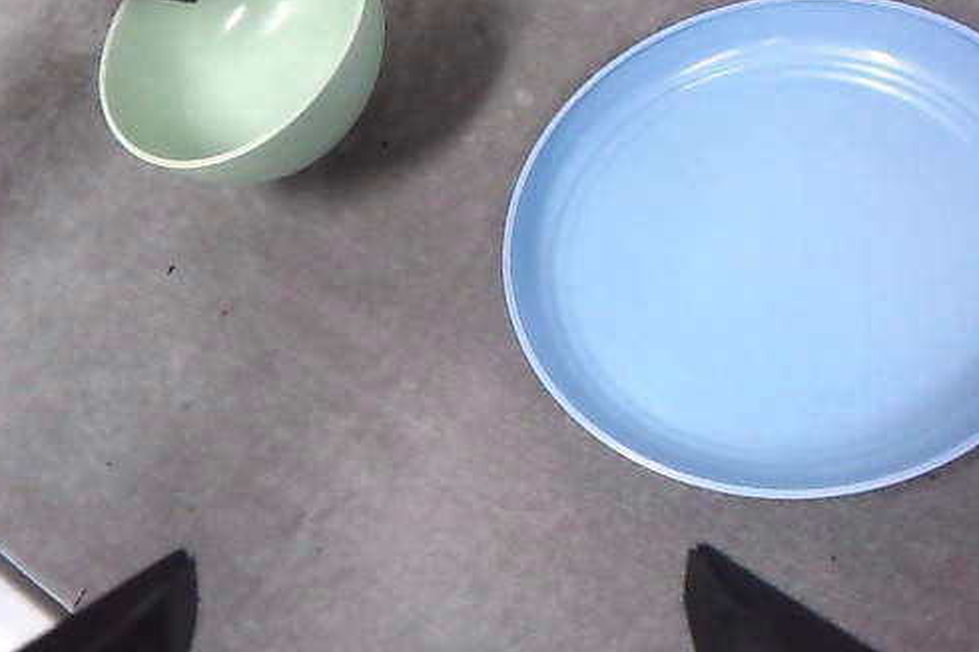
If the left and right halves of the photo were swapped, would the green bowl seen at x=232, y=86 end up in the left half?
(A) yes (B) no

B

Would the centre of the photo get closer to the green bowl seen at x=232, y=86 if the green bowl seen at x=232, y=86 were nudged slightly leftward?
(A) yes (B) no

B

